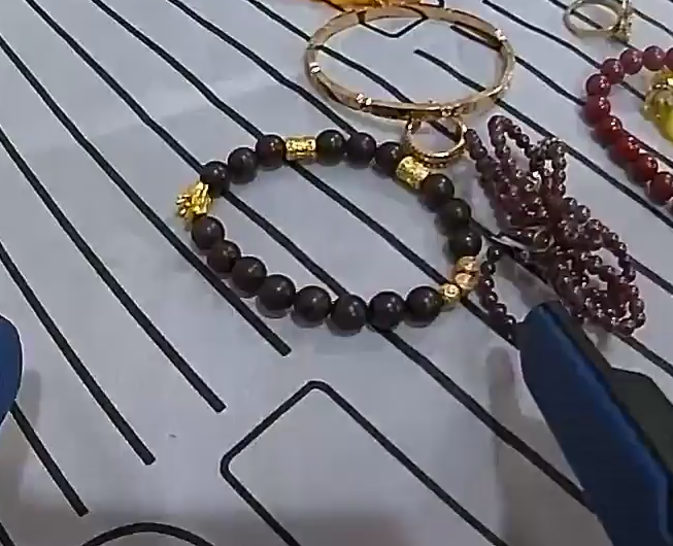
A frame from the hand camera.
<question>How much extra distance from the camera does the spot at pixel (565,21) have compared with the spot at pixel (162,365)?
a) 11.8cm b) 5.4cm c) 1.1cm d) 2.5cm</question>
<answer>b) 5.4cm</answer>
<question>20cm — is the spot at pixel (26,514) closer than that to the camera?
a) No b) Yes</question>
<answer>b) Yes</answer>
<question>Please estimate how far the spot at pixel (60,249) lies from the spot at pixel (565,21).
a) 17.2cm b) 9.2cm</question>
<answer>a) 17.2cm</answer>
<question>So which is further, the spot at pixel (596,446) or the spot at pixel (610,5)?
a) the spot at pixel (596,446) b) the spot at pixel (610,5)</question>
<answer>b) the spot at pixel (610,5)</answer>
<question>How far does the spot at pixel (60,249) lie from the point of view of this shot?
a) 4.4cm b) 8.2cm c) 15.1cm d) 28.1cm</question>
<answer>c) 15.1cm</answer>
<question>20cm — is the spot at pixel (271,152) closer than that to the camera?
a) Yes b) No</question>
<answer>a) Yes</answer>
